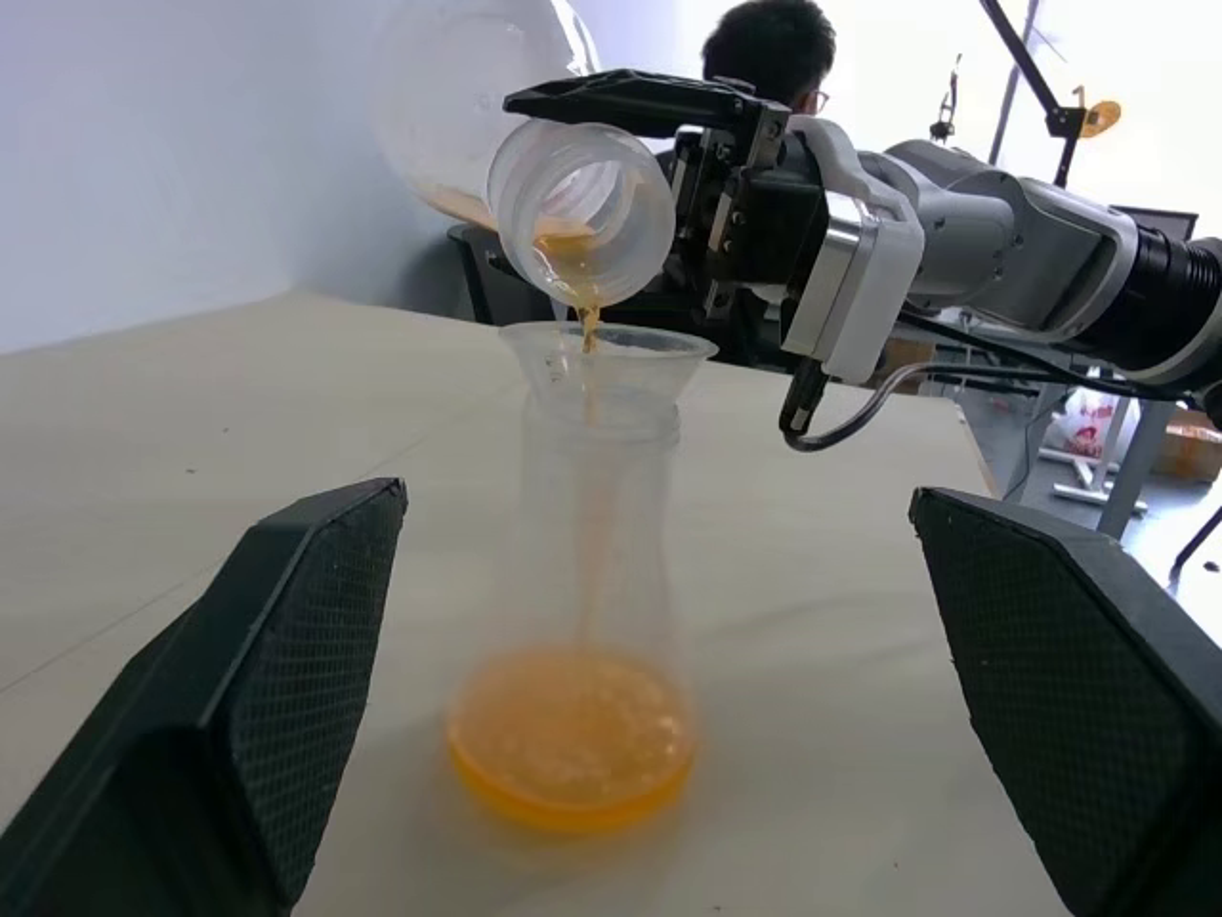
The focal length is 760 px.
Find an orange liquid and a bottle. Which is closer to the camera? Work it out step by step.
Orange liquid: pixel (596, 755), depth ≈ 25.2 cm
Bottle: pixel (545, 167), depth ≈ 21.1 cm
Depths: 21.1 < 25.2
Closer: bottle
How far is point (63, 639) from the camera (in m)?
0.296
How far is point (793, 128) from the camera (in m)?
0.242
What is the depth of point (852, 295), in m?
0.206
